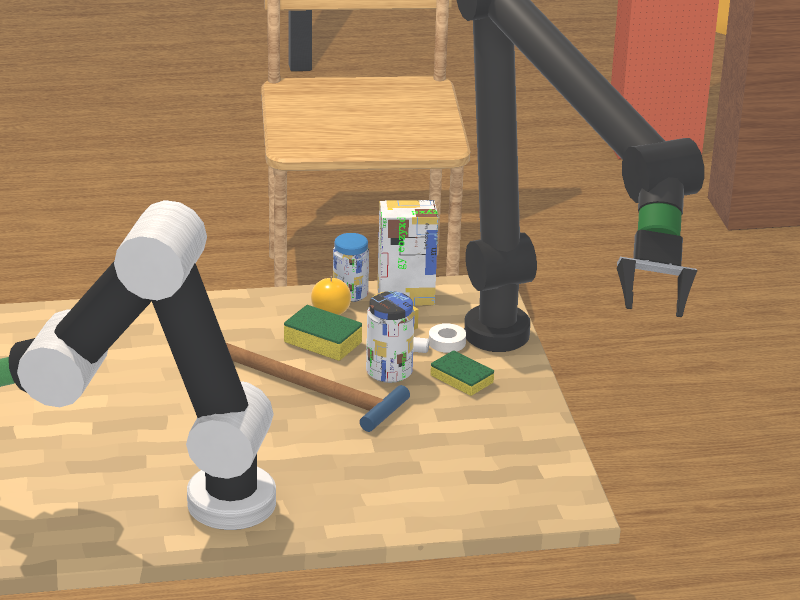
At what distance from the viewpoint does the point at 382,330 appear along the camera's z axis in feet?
11.035

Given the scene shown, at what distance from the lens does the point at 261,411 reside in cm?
304.5

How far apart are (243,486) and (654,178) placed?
2.455 feet

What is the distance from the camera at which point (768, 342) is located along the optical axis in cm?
473.3

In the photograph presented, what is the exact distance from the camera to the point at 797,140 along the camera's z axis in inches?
200.09

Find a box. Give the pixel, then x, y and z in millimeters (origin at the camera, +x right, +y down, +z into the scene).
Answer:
[408,249], at (15, -86, 3574)

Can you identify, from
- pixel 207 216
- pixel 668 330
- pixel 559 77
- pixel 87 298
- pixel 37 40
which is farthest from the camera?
pixel 37 40

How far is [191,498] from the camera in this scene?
3.076 metres

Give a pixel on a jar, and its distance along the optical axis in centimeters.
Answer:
[352, 263], 359.1 centimeters

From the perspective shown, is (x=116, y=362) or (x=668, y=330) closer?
(x=116, y=362)

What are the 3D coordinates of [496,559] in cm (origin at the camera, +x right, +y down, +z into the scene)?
(18.5, 49.8, 402.0)

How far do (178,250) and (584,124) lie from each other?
116.58 inches

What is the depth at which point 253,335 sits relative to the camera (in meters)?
3.534

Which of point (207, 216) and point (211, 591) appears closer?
point (211, 591)

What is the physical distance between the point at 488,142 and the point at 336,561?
75.6 cm

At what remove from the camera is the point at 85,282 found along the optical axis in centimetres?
488.4

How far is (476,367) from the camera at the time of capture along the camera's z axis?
341.9 centimetres

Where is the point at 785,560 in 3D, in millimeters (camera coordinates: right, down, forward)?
(744, 503, 4041)

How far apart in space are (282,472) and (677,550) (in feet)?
3.759
